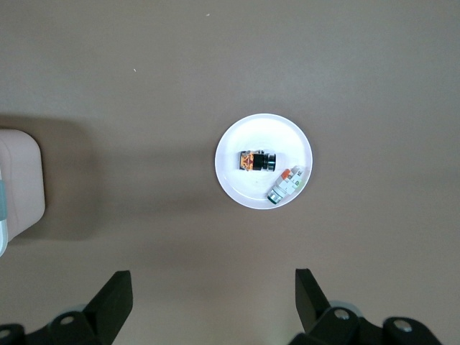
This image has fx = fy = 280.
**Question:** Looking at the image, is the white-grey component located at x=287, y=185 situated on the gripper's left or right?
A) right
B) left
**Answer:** A

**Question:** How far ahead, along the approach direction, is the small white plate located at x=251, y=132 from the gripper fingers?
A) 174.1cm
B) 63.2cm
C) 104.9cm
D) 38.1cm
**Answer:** D

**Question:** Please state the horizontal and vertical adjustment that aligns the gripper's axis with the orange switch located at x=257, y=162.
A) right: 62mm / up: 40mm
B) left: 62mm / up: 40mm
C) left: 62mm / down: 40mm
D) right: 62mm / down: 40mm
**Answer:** A

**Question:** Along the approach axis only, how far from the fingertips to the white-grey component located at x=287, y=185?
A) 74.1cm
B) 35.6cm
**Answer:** B

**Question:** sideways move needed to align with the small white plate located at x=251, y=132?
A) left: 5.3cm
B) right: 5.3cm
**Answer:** B

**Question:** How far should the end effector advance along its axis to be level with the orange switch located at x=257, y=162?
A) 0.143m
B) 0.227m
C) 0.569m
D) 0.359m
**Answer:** D

